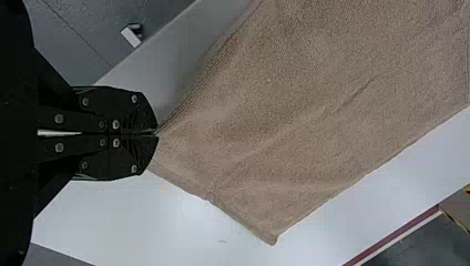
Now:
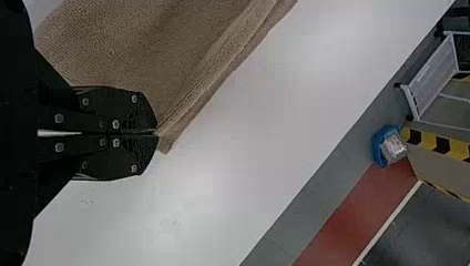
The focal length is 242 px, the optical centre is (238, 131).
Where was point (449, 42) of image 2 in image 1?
out of view
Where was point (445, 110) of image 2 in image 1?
out of view
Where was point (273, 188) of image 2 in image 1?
[343, 251]
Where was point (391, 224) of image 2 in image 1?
[399, 242]
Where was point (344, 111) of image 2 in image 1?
[415, 207]
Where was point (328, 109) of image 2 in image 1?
[404, 205]
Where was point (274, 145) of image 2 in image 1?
[356, 226]
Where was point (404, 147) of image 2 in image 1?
hidden
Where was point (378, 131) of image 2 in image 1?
hidden
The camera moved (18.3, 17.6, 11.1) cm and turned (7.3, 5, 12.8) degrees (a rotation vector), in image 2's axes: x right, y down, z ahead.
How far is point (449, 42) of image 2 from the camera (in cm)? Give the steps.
In image 1: out of view, so can't triangulate
Depth by eye: about 181.0 cm
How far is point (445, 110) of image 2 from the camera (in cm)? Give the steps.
In image 1: out of view, so can't triangulate
Depth by eye: about 184.7 cm
